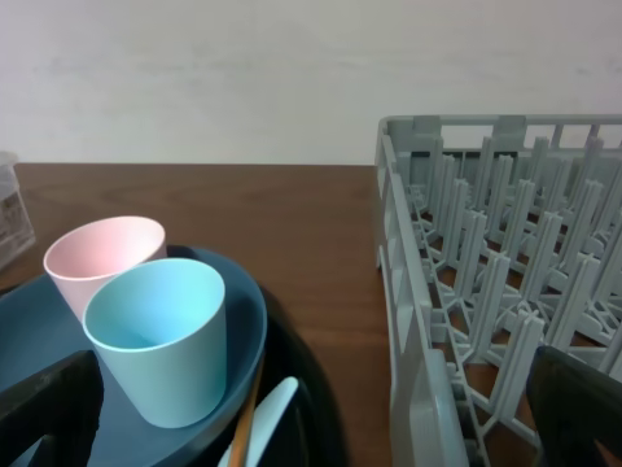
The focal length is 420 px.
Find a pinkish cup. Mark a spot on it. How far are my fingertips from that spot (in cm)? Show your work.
Where the fingertips would meet: at (314, 386), depth ≈ 9.5 cm
Pinkish cup: at (109, 245), depth ≈ 30.8 cm
Ahead = object depth - fingertip depth = 30.8 - 9.5 = 21.3 cm
Right of the fingertips ≈ -15.1 cm
Down from the fingertips ≈ -2.4 cm
Distance = √(ahead² + right² + down²) = √(21.3² + (-15.1)² + (-2.4)²) = 26.2 cm
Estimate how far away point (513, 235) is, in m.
0.376
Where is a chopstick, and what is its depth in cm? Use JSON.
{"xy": [245, 422], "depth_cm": 23.6}
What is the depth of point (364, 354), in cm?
31.3
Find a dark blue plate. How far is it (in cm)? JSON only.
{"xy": [23, 335], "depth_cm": 29.5}
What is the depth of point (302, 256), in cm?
42.1
